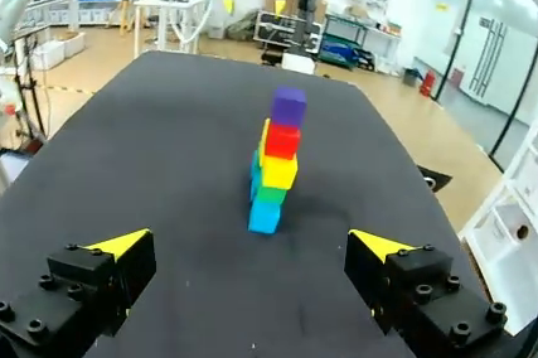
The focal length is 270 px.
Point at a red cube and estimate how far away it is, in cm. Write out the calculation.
Pixel: (284, 138)
Opposite edges: (266, 137), (298, 144)
Size in the image = sqrt((298 - 266)**2 + (144 - 137)**2) = 33 px
Real size ~ 3.2 cm
Depth = focal length * real size / size in the image = 270 * 3.2 / 33 = 26.2 cm
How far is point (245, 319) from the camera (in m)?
0.20
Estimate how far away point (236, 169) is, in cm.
37.4
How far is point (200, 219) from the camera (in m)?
0.29
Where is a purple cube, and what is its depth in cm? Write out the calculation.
Pixel: (290, 105)
Opposite edges: (285, 125), (292, 88)
Size in the image = sqrt((292 - 285)**2 + (125 - 88)**2) = 38 px
Real size ~ 3.8 cm
Depth = focal length * real size / size in the image = 270 * 3.8 / 38 = 27.0 cm
